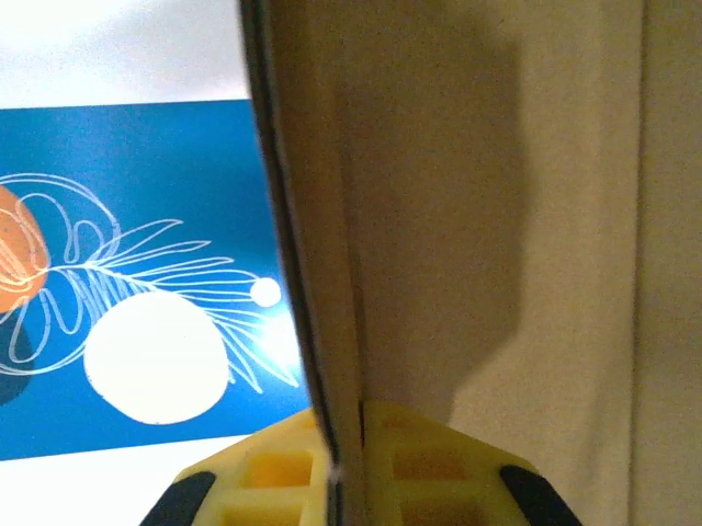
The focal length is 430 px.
Query: What's the depth to the spot at pixel (204, 52)?
Result: 47.9cm
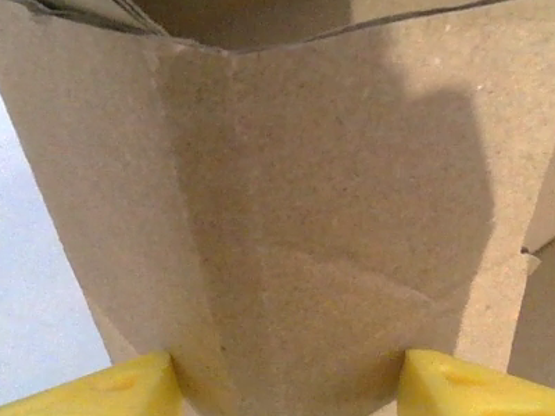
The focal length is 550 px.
Query: What's the depth to the spot at pixel (527, 124)?
Result: 8.8cm
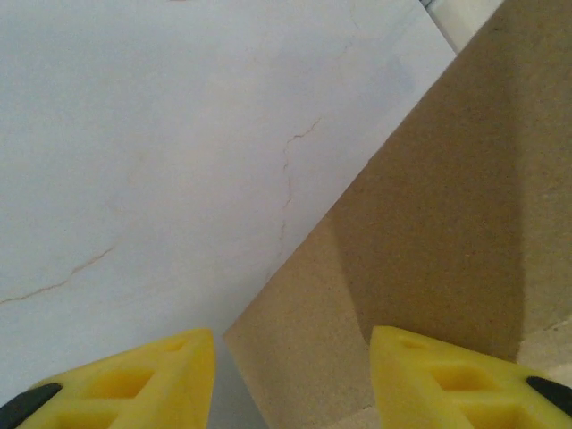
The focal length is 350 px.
Query: What's the depth to the spot at pixel (49, 22)?
Result: 25.1cm
